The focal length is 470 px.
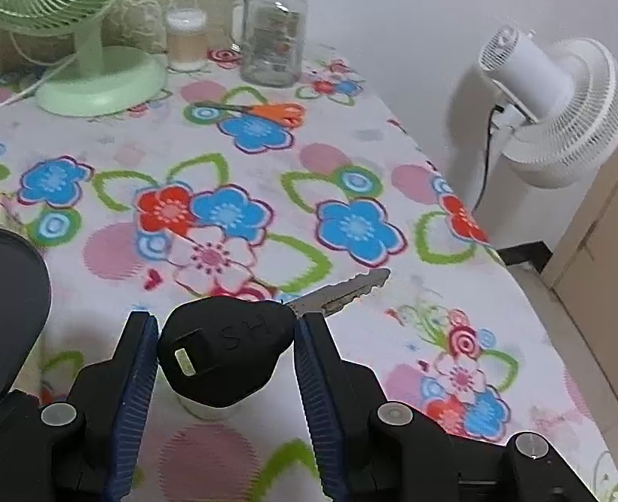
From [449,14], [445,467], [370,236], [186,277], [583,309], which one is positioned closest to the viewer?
[445,467]

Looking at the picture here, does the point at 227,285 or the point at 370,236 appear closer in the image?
the point at 227,285

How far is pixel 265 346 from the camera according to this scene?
122 millimetres

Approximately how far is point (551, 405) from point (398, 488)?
12.01 inches

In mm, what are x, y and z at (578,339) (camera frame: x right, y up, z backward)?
(874, -294, -1292)

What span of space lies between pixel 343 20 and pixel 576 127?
41.5cm

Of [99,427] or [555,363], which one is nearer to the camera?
[99,427]

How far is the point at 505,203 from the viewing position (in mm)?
1186

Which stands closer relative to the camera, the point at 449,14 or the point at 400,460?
the point at 400,460

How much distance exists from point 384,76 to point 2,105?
0.619m

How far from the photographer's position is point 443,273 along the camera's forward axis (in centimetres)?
38.5

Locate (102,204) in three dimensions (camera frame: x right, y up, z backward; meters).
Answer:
(-0.182, 0.040, -0.382)

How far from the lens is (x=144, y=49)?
0.609 meters

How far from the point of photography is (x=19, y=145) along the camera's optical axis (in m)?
0.424

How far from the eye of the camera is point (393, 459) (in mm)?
77

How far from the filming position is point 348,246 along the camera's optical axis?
1.277 feet

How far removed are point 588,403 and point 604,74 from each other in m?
0.963

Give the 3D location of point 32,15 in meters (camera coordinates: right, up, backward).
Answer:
(-0.264, 0.231, -0.352)

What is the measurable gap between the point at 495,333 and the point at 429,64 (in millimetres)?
597

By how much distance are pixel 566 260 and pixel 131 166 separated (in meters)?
1.353

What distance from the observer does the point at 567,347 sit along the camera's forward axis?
1.270 metres

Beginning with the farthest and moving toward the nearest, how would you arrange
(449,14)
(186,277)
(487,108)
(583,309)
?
(583,309) → (487,108) → (449,14) → (186,277)

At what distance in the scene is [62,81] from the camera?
19.20 inches
